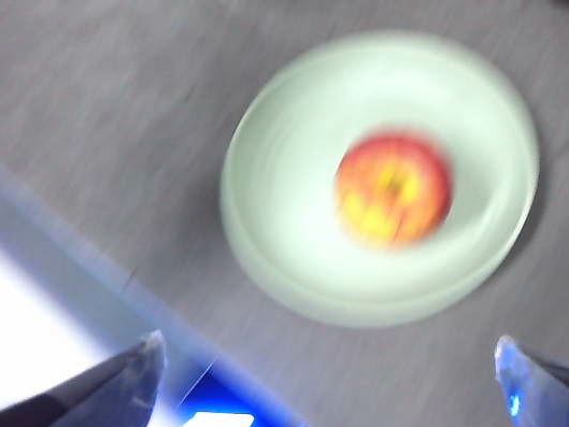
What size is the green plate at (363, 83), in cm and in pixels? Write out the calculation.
Actual span ≈ 21.8 cm
Edges: (310, 315), (447, 41)
Span in the image = √((447 − 310)² + (315 − 41)²) = 306 px
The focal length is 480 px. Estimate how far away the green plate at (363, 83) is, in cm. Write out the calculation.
Distance from the camera = focal length × actual span / span in the image = 480 × 21.8 / 306 = 34.2 cm
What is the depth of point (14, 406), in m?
0.090
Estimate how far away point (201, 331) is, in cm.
33.3
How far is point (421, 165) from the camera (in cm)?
26.0
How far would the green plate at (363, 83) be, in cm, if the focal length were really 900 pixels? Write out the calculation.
Distance from the camera = focal length × actual span / span in the image = 900 × 21.8 / 306 = 64.1 cm
